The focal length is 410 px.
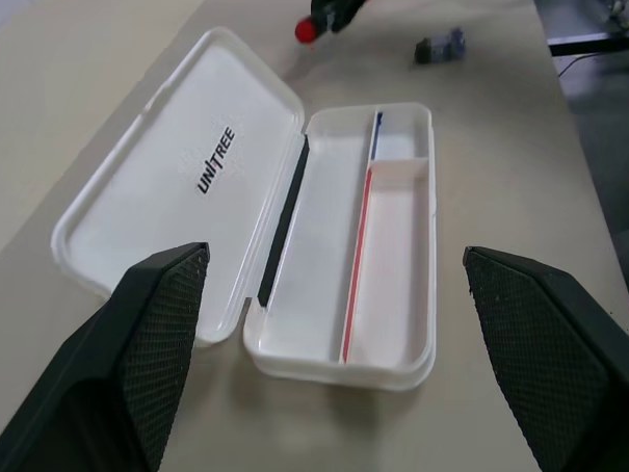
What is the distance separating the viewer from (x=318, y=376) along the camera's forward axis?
19.0cm

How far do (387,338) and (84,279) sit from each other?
13.1cm

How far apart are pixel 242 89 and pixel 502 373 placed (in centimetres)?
22.5

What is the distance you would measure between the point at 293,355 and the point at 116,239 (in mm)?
94

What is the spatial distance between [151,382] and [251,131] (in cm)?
20.5

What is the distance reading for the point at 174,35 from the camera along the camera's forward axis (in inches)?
18.07

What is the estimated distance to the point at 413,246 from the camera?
221 millimetres

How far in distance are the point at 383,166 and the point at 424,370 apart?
126 millimetres

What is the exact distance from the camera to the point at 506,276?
0.084 metres

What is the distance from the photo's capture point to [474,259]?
10.1 cm

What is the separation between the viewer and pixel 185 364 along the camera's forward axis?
8.5 centimetres

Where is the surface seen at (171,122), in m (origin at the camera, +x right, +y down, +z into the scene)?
(-0.072, -0.057, 0.203)

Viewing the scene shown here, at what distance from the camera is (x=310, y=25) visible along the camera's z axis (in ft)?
1.166

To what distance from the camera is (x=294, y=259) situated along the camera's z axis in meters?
0.230

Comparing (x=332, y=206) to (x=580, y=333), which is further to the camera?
(x=332, y=206)

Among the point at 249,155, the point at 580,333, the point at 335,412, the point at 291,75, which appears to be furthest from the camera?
the point at 291,75

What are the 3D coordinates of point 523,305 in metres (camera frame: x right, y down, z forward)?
(0.039, 0.013, 0.077)

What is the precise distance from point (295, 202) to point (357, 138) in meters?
0.069

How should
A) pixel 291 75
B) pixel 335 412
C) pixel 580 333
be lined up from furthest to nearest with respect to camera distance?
pixel 291 75 → pixel 335 412 → pixel 580 333

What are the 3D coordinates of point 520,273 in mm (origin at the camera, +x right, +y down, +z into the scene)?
(40, 7, 79)

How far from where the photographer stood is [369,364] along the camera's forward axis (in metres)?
0.185

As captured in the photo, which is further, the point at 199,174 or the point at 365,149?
the point at 365,149
